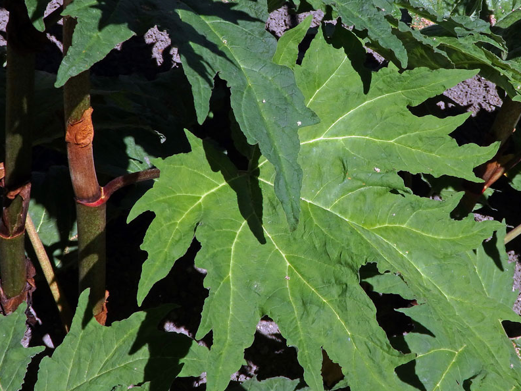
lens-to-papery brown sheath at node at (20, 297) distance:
33.3 inches
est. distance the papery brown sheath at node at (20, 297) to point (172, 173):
9.7 inches
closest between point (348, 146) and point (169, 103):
point (348, 146)
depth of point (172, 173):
28.1 inches
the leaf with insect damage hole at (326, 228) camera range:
29.8 inches
